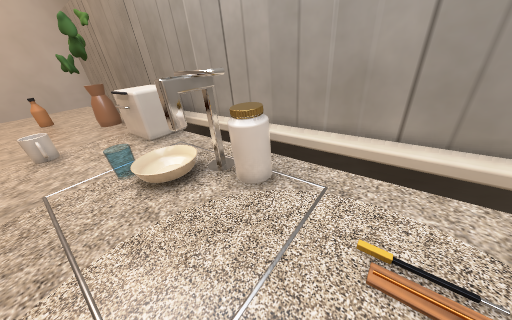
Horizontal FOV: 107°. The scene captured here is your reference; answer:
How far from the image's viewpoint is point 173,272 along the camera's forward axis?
315 mm

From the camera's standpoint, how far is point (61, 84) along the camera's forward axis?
2203 mm

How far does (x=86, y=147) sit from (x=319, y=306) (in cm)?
110.5

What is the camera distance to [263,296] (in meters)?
0.27

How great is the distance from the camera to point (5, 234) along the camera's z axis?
16.79 inches

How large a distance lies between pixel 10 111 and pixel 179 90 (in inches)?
111.70

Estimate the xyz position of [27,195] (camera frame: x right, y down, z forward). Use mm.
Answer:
(-677, 105, 562)

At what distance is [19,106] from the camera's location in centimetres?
200.2

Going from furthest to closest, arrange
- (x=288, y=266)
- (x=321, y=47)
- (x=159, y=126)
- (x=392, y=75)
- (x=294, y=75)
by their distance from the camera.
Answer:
(x=159, y=126) → (x=294, y=75) → (x=321, y=47) → (x=392, y=75) → (x=288, y=266)

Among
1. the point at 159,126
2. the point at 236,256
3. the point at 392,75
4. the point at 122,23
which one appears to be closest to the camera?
the point at 236,256

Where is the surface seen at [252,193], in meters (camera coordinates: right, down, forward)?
(-0.009, 0.085, 0.481)

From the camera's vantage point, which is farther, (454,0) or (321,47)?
(321,47)

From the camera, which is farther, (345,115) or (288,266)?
(345,115)

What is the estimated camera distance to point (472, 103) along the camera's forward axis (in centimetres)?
39.8

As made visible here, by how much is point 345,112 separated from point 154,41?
1005mm

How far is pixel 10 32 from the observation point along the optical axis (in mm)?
1855

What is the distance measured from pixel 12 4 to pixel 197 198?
3031 mm

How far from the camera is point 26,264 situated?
0.35m

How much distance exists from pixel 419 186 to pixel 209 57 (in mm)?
1339

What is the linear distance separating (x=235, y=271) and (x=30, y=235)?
1.561 feet

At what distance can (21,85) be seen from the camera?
1980mm

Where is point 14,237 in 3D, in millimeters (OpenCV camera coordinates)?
(-530, 170, 416)
